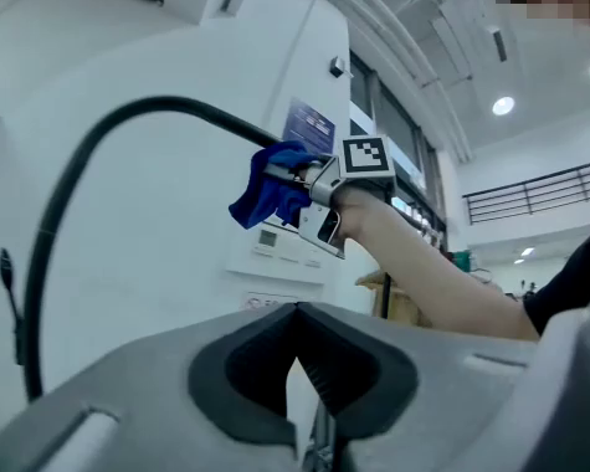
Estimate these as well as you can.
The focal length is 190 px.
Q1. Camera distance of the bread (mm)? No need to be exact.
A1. I can't see the bread here.

Q2. distance from camera to the spot at 368,158 (mm)? No need to be exact.
A2. 211 millimetres

Q3. Any cloth in view?
A3. yes

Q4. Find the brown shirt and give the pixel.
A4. This photo doesn't show any brown shirt.

